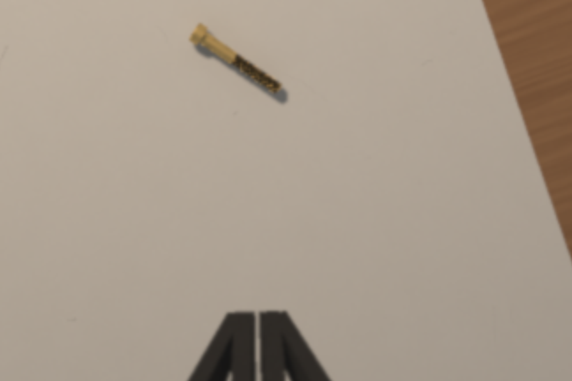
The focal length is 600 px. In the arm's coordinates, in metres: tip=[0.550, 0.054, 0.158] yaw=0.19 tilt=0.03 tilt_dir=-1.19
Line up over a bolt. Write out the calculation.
Bolt: pixel (233, 57)
Where the gripper would land: (251, 141)
Offset right in the picture ≈ -0.006 m
Offset up in the picture ≈ 0.035 m
Picture right, in the arm's axes = (cos(yaw), sin(yaw)) = (cos(0.19), sin(0.19)) = (0.982, 0.189)
Picture up, in the arm's axes = (-sin(yaw), cos(yaw)) = (-0.189, 0.982)
Move = offset right × picture right + offset up × picture up = -0.006 × (0.982, 0.189) + 0.035 × (-0.189, 0.982) = (-0.013, 0.033) m
New position = tip + move = (0.550, 0.054) + (-0.013, 0.033) = (0.537, 0.087) m
Distance to move = √((-0.013)² + 0.033²) = 0.035 m
Already lined up (within 0.02 m)? 0.035 ≥ 0.02, so no
